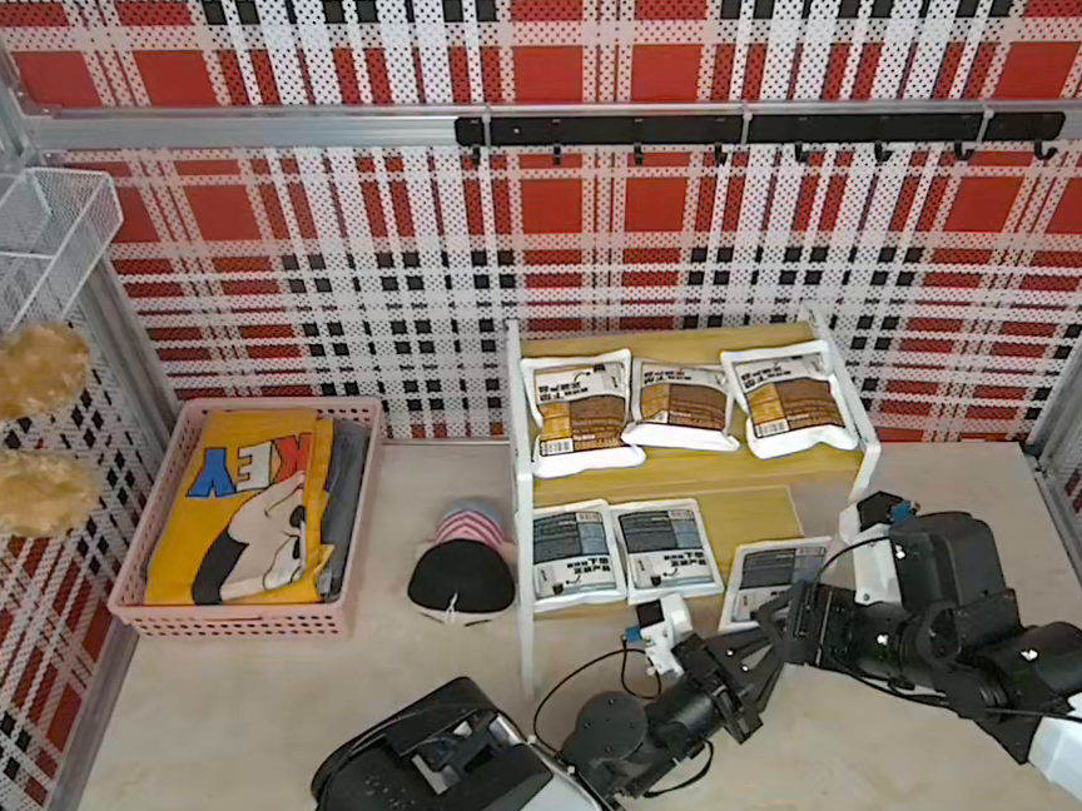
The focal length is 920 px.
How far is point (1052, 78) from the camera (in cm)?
90.7
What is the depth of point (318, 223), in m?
1.02
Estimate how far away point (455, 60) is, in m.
0.89
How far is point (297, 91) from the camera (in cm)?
90.5
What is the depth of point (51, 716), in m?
0.98
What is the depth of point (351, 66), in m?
0.89
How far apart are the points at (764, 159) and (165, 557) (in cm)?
80.0
